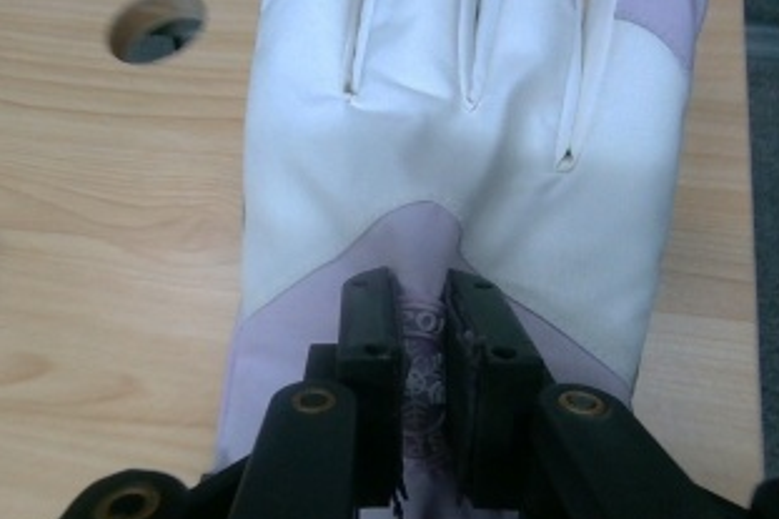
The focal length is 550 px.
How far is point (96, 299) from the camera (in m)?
0.199
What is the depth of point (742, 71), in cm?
20.0
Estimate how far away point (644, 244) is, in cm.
12.3
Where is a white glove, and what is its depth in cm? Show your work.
Pixel: (467, 114)
Opposite edges: (247, 230), (653, 294)
Span in pixels = sqrt((653 - 247)^2 + (294 - 230)^2) = 411 px
True span ≈ 9.9 cm
Distance from the camera = focal length * true span / span in pixels = 550 * 9.9 / 411 = 13.2 cm
